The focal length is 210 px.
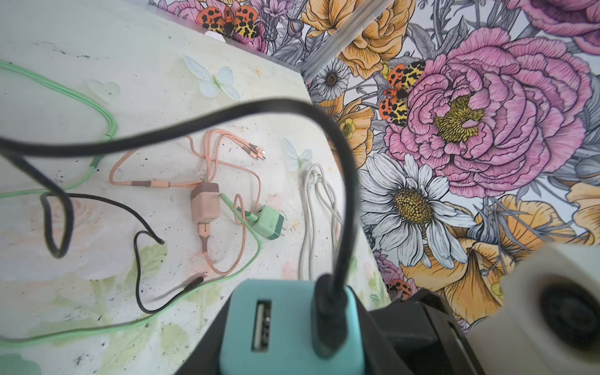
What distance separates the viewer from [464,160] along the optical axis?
502 mm

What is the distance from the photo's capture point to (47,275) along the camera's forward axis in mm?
194

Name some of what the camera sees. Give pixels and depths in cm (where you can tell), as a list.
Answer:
- black USB connector [328,312]
- plug [288,328]: 6.3 cm

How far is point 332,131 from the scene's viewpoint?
0.211ft

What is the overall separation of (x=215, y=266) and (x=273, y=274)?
103 mm

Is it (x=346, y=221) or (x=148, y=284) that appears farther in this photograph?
(x=148, y=284)

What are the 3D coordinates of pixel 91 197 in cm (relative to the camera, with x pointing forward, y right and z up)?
(23.4, -22.3, -1.8)

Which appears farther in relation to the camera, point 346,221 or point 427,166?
point 427,166

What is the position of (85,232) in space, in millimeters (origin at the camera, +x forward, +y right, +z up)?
(221, -217, -51)

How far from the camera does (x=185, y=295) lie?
0.26 metres

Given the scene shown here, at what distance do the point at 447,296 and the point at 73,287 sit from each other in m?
0.74

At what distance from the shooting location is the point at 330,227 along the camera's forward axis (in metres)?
0.51

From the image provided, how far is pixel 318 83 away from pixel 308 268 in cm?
58.7

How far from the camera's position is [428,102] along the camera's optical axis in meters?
0.54

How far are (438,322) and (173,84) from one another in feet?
1.42

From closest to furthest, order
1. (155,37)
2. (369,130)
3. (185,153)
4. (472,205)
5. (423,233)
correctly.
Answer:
1. (185,153)
2. (155,37)
3. (472,205)
4. (423,233)
5. (369,130)

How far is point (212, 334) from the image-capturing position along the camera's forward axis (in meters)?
0.07

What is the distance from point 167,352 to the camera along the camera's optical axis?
231 millimetres
